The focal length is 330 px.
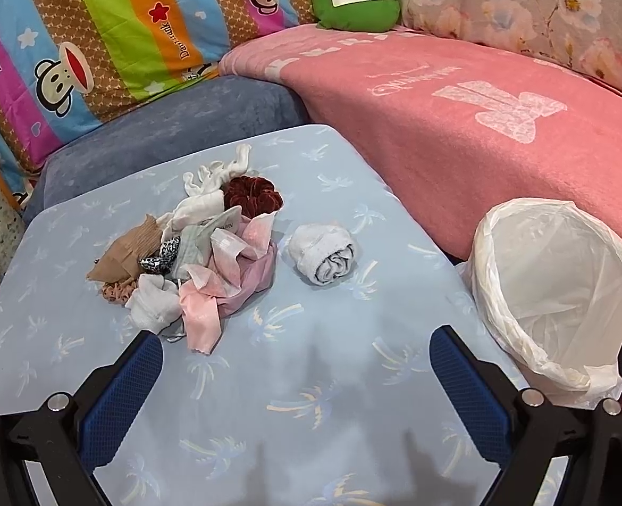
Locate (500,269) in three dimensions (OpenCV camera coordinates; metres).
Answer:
(0.267, 0.026, 0.406)

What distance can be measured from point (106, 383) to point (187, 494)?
19.2 cm

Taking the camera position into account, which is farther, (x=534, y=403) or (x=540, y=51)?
(x=540, y=51)

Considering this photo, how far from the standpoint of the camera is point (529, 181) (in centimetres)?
37.3

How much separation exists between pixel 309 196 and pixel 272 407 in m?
0.27

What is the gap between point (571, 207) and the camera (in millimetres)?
321

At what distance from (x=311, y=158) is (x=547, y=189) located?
0.35 meters

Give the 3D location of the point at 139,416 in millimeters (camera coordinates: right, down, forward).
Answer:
(-150, 148, 235)

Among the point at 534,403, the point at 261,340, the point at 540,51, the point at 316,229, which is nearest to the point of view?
the point at 534,403

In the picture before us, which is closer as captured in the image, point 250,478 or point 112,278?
point 250,478

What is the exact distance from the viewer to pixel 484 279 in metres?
0.27

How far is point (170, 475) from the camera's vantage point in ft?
0.65

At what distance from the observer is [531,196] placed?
1.245 feet

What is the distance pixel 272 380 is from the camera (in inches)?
10.11

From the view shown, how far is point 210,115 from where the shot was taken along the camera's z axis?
73.6 cm

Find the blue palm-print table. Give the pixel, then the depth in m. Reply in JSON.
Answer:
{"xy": [290, 399], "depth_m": 0.244}

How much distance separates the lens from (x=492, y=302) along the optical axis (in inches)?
10.06

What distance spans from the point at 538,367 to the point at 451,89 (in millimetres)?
532
